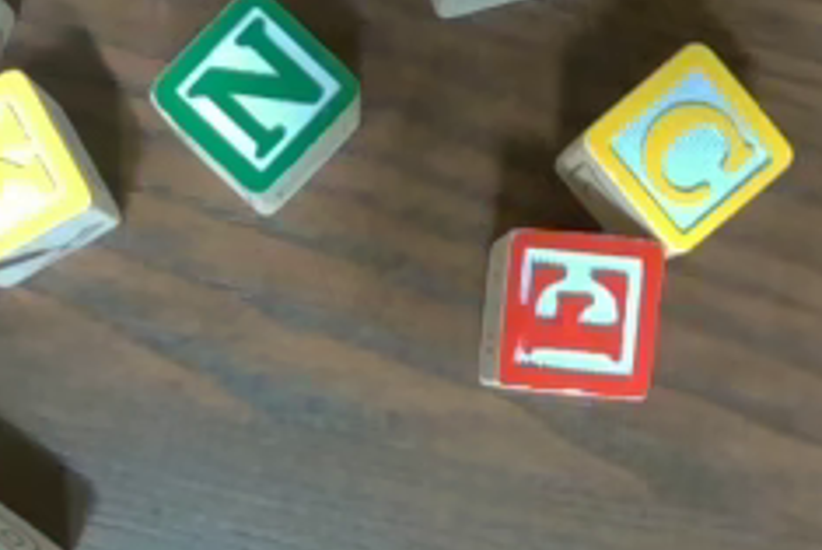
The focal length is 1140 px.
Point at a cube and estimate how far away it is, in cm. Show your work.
Position in the image: (253, 92)
Edges: (204, 157), (318, 43)
Apparent size = sqrt((318 - 204)^2 + (157 - 43)^2) = 161 px
Actual size: about 3.0 cm
Distance = focal length * actual size / apparent size = 1140 * 3.0 / 161 = 21.2 cm
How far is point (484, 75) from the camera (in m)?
0.24
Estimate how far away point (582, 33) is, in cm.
24.3
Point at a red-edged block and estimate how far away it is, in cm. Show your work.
Position in the image: (571, 310)
Edges: (489, 306), (656, 321)
Apparent size = sqrt((656 - 489)^2 + (321 - 306)^2) = 168 px
Actual size: about 3.1 cm
Distance = focal length * actual size / apparent size = 1140 * 3.1 / 168 = 21.0 cm
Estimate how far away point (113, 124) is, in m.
0.24
